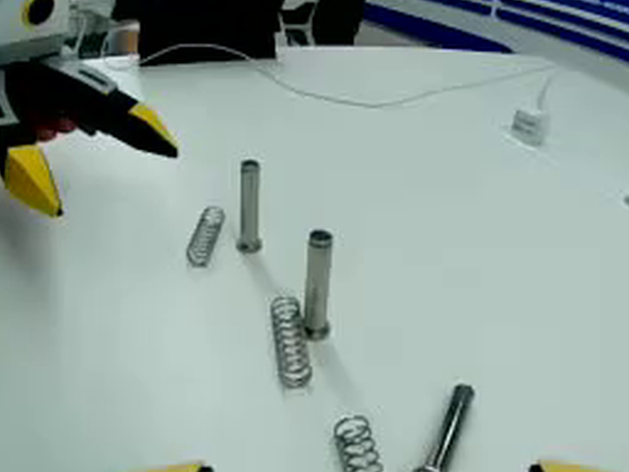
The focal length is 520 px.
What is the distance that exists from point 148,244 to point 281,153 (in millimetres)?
183

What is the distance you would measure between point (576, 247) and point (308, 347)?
0.236 metres

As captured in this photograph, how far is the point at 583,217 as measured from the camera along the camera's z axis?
410 millimetres

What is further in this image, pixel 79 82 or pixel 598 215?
pixel 598 215

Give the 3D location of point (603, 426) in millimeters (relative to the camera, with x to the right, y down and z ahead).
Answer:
(139, 95, 213)

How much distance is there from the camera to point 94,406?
0.698 feet

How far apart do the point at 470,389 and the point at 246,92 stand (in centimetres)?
51.7

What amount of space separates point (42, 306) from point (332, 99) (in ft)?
1.537

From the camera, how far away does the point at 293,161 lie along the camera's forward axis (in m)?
0.464

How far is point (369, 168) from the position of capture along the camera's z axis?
1.508 ft

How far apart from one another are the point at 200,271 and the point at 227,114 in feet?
1.000

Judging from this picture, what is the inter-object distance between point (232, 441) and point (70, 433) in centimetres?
7.3

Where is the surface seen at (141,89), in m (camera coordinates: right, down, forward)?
(-0.232, -0.191, 0.641)

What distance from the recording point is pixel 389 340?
0.267m

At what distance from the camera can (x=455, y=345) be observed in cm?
26.5

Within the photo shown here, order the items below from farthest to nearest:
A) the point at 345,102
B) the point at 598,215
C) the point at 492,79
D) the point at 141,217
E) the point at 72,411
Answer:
the point at 492,79 > the point at 345,102 > the point at 598,215 > the point at 141,217 > the point at 72,411

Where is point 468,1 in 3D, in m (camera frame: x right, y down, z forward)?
(0.953, -1.507, 2.964)

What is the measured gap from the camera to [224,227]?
0.356 meters

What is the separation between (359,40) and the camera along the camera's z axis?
13.968 ft

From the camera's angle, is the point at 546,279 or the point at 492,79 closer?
the point at 546,279

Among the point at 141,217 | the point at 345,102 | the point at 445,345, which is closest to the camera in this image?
the point at 445,345

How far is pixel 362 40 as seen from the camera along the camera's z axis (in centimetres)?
424.9

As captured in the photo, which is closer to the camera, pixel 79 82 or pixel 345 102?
pixel 79 82
